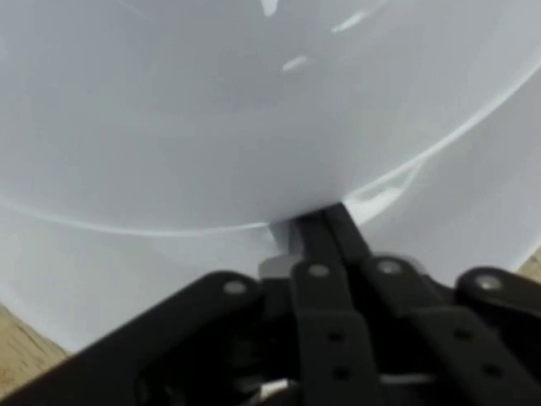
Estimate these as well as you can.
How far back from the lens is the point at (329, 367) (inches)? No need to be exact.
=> 4
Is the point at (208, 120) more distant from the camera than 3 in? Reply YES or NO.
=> YES
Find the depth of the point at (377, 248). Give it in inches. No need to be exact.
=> 7
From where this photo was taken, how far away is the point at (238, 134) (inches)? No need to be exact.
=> 6
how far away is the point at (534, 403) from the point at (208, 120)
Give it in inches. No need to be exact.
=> 4
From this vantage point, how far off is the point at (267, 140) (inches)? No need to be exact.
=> 6
